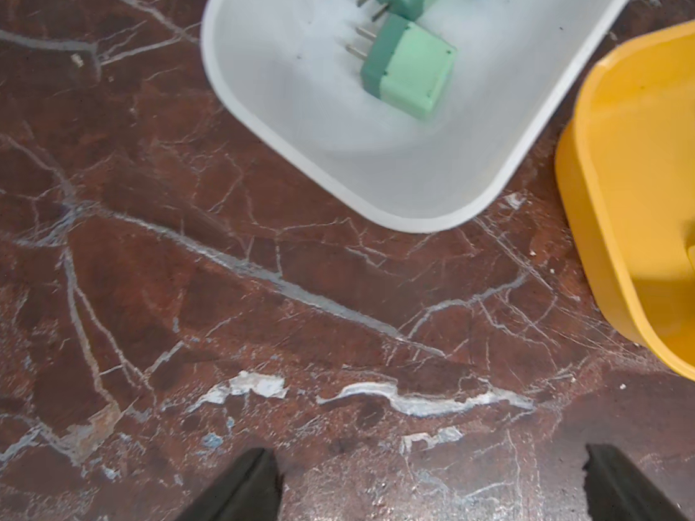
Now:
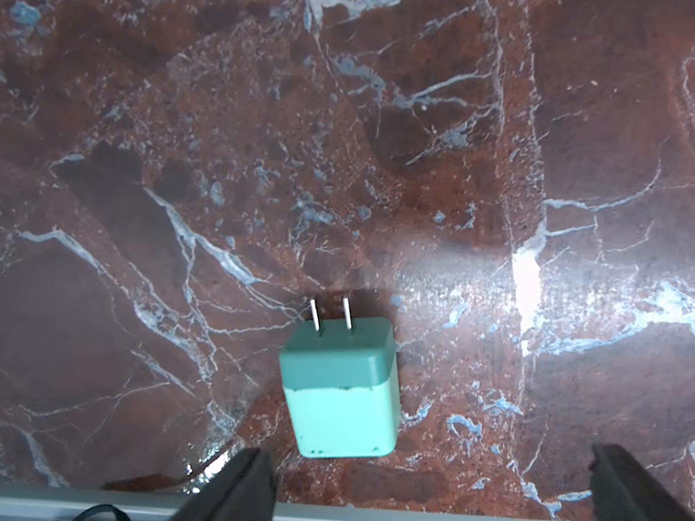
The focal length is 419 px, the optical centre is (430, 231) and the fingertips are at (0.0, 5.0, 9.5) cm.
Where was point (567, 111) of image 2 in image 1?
[561, 506]
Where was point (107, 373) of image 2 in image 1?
out of view
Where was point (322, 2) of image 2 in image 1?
[412, 438]
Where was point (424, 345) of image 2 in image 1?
out of view
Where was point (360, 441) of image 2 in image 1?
out of view
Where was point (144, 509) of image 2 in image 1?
out of view
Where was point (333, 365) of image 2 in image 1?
out of view
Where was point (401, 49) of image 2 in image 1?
[458, 467]
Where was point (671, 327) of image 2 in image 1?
out of view
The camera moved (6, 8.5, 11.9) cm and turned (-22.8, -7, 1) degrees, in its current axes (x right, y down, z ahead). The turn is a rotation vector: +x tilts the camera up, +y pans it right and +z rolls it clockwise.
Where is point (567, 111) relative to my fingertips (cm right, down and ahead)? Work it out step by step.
In image 1: (561, 506)
Lens distortion: small, but non-square pixels can throw off triangulation
Estimated depth ≈ 15.1 cm
Right of the camera ≈ 4.9 cm
Down from the camera ≈ -4.1 cm
Offset = (right, down, depth) − fingertips = (4.9, -4.1, 15.1) − (0.0, 5.0, 9.5) = (4.9, -9.1, 5.6) cm
Between the fingers? no
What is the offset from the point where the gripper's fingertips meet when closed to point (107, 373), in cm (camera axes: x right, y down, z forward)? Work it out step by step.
In image 1: out of view, so can't triangulate
Estimated depth ≈ 19.3 cm
Right of the camera ≈ -14.9 cm
Down from the camera ≈ 6.2 cm
Offset = (right, down, depth) − fingertips = (-14.9, 6.2, 19.3) − (0.0, 5.0, 9.5) = (-14.9, 1.2, 9.8) cm
Between the fingers? no
